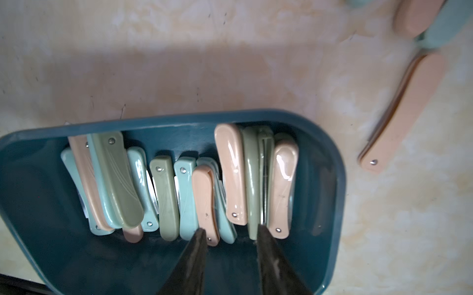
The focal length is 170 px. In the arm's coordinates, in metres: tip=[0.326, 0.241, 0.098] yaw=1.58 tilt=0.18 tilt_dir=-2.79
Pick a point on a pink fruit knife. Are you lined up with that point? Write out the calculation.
Pink fruit knife: at (231, 173)
Where the gripper would land: (237, 183)
Gap right in the picture ≈ -0.006 m
Gap up in the picture ≈ 0.009 m
Picture right, in the arm's axes = (cos(yaw), sin(yaw)) = (cos(1.58), sin(1.58)) = (-0.009, 1.000)
Picture up, in the arm's axes = (-sin(yaw), cos(yaw)) = (-1.000, -0.009)
Move = gap right × picture right + gap up × picture up = -0.006 × (-0.009, 1.000) + 0.009 × (-1.000, -0.009) = (-0.009, -0.006) m
New position = tip + move = (0.326, 0.241) + (-0.009, -0.006) = (0.317, 0.235) m
Distance to move = √((-0.009)² + (-0.006)²) = 0.011 m
Lined up (within 0.02 m)? 0.011 < 0.02, so yes
